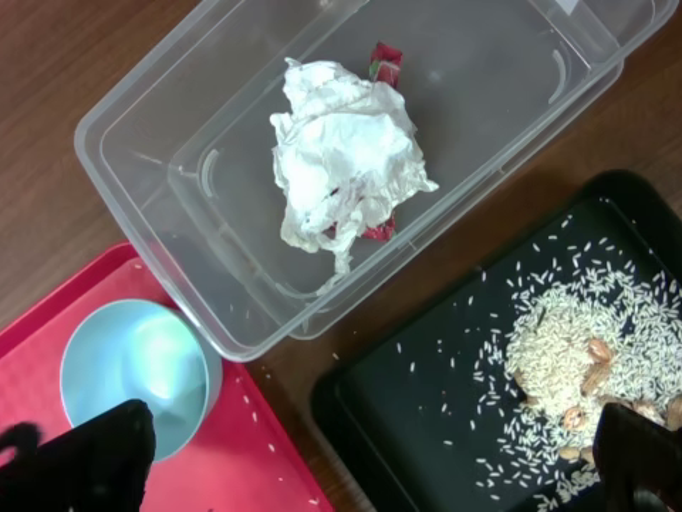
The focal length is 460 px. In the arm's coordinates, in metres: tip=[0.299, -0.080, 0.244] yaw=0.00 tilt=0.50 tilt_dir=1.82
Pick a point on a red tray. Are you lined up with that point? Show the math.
Red tray: pixel (257, 413)
Where the gripper would land: (420, 319)
Offset right in the picture ~ -0.128 m
Offset up in the picture ~ -0.077 m
Picture right, in the arm's axes = (cos(yaw), sin(yaw)) = (cos(0.00), sin(0.00)) = (1.000, 0.000)
Picture up, in the arm's axes = (-sin(yaw), cos(yaw)) = (0.000, 1.000)
Move = offset right * picture right + offset up * picture up = -0.128 * (1.000, 0.000) + (-0.077) * (0.000, 1.000) = (-0.128, -0.077) m
New position = tip + move = (0.299, -0.080) + (-0.128, -0.077) = (0.171, -0.157) m
Distance to move = sqrt((-0.128)**2 + (-0.077)**2) = 0.149 m
Lined up (within 0.02 m)? 0.149 >= 0.02, so no
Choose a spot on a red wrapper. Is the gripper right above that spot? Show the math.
Red wrapper: pixel (385, 63)
Where the gripper would land: (420, 319)
Offset right in the picture ~ -0.023 m
Offset up in the picture ~ 0.179 m
Picture right, in the arm's axes = (cos(yaw), sin(yaw)) = (cos(0.00), sin(0.00)) = (1.000, 0.000)
Picture up, in the arm's axes = (-sin(yaw), cos(yaw)) = (0.000, 1.000)
Move = offset right * picture right + offset up * picture up = -0.023 * (1.000, 0.000) + 0.179 * (0.000, 1.000) = (-0.023, 0.179) m
New position = tip + move = (0.299, -0.080) + (-0.023, 0.179) = (0.276, 0.099) m
Distance to move = sqrt((-0.023)**2 + 0.179**2) = 0.180 m
Lined up (within 0.02 m)? 0.180 >= 0.02, so no
